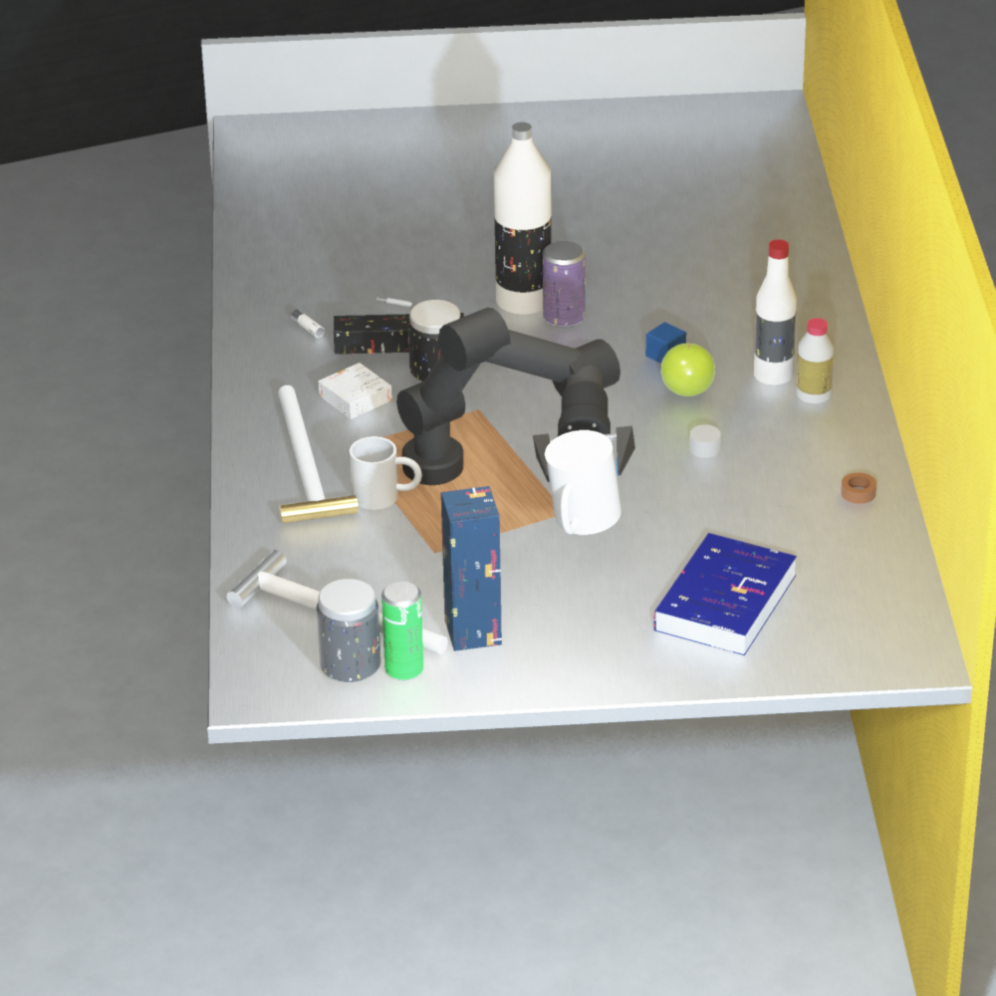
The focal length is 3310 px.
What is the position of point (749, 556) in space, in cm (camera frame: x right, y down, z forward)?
(35.1, 8.1, 461.3)

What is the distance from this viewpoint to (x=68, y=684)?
5642 mm

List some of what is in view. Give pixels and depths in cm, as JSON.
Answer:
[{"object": "hammer", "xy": [308, 471], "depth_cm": 480.7}, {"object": "mug", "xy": [583, 482], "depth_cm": 442.1}]

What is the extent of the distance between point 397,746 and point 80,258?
5.516ft

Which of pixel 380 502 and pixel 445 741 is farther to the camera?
pixel 445 741

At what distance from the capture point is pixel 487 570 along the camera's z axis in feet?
14.55

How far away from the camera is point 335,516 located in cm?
475.5

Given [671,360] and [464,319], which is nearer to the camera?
[464,319]

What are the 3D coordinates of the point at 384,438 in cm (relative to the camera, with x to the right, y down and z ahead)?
(-16.3, -8.6, 477.1)

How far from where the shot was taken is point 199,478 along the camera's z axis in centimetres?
611.9

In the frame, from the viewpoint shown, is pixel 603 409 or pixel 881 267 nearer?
pixel 603 409

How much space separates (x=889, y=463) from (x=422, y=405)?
0.69 m

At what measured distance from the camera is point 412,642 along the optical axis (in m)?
4.42

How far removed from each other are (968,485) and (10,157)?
3220 millimetres

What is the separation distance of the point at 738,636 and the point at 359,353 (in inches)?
36.13

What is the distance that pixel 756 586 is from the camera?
4558mm

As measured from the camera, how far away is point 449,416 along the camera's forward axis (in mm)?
4769

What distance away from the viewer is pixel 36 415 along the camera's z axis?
6.29m
